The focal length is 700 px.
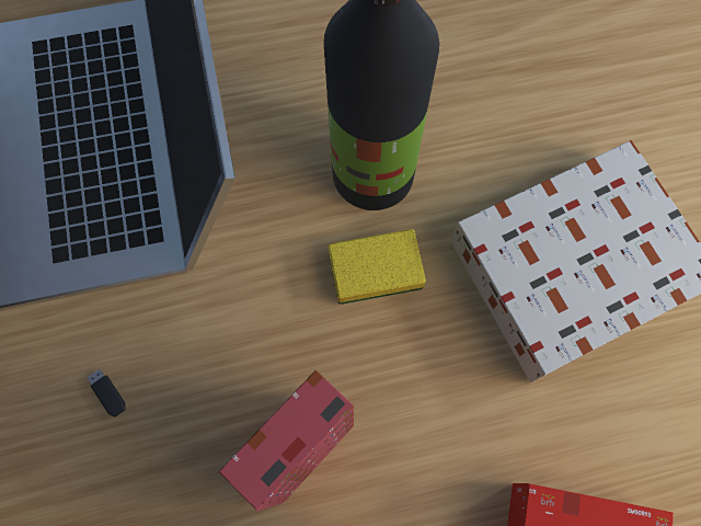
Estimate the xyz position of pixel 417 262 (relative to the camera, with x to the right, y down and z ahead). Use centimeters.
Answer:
(6.7, -0.1, 69.1)

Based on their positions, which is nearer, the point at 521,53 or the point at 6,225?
the point at 6,225

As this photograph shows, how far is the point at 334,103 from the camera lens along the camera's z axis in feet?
1.859

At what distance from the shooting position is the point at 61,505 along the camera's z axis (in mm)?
651

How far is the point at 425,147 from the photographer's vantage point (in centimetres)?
75.9

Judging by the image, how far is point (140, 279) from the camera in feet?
2.315

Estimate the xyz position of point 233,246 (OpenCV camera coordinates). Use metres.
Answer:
(-0.120, -0.018, 0.726)

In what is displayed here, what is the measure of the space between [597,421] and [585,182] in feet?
0.767

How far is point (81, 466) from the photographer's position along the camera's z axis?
0.662 meters

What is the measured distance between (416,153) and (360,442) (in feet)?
0.916

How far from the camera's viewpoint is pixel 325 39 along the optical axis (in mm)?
525

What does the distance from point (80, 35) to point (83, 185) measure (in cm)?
18.3

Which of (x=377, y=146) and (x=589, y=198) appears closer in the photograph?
(x=377, y=146)

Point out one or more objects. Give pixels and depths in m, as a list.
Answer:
- laptop [84,150]: 0.744 m
- sponge [376,266]: 0.690 m
- plug [106,393]: 0.674 m
- box [583,259]: 0.660 m

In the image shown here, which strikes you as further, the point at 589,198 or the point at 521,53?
the point at 521,53

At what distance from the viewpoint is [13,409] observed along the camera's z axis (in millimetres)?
678

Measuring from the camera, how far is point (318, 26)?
0.805 meters

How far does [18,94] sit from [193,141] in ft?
0.902
